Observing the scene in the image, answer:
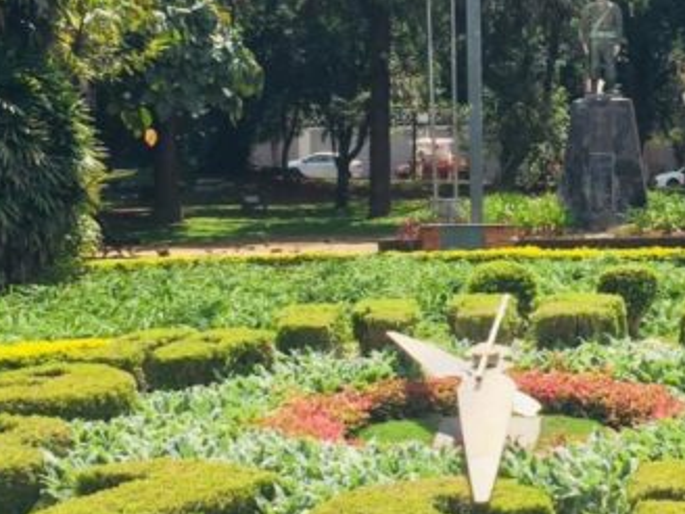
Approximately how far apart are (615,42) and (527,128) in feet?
28.4

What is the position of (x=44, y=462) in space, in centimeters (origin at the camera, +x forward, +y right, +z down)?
(743, -146, 102)

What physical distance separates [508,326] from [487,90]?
20.0 meters

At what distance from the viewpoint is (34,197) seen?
15.1 meters

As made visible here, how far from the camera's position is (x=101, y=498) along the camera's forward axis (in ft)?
21.3

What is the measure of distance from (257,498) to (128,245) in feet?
60.5

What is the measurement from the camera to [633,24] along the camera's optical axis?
36574 mm

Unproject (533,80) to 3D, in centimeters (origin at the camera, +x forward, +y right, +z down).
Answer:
(3070, 395, -361)

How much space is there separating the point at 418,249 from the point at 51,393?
10.5 m

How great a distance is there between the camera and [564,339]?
10.7 metres

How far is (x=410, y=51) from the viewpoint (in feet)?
114

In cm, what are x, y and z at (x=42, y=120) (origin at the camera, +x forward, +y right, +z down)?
(1541, -298, -135)

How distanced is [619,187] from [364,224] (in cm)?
818

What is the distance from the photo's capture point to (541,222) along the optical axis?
65.6 ft

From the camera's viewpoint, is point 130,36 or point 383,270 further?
point 130,36

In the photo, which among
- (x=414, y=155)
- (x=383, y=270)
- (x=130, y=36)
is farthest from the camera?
(x=414, y=155)

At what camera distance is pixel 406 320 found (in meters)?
10.7

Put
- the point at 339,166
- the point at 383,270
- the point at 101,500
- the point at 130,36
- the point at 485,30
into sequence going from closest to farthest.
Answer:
the point at 101,500 → the point at 383,270 → the point at 130,36 → the point at 485,30 → the point at 339,166

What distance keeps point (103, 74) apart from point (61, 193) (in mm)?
2602

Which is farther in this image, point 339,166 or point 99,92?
point 339,166

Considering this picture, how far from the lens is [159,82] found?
22605mm

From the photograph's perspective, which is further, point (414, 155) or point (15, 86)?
point (414, 155)

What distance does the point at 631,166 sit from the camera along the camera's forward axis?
2166 centimetres
